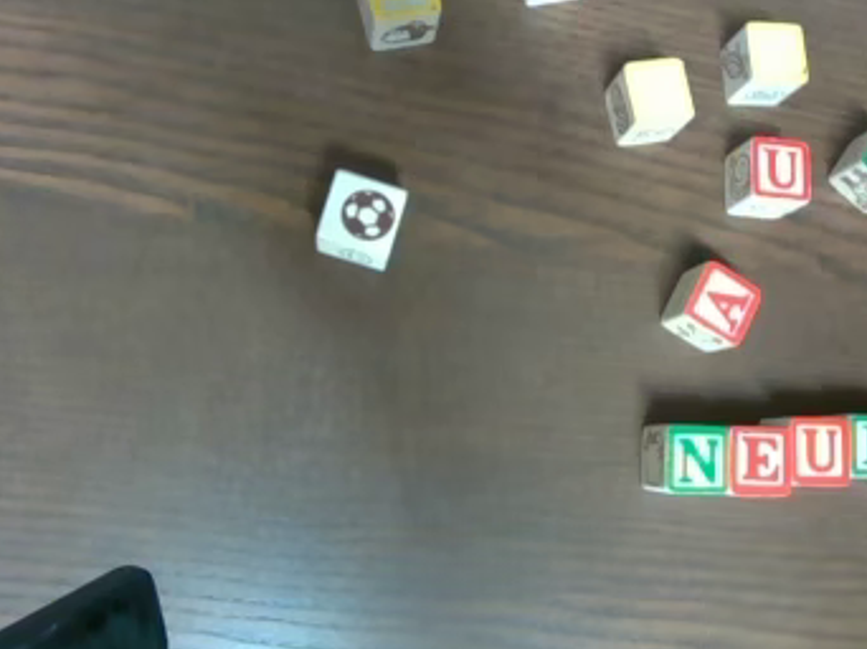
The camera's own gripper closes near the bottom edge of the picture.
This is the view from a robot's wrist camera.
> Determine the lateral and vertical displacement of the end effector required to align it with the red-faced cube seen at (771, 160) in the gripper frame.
right 10.8 cm, then down 2.9 cm
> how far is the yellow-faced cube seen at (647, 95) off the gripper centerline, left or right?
right 4.8 cm
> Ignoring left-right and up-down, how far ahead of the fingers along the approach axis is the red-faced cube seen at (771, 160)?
31.3 cm
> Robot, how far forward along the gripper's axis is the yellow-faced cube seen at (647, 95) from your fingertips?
31.5 cm
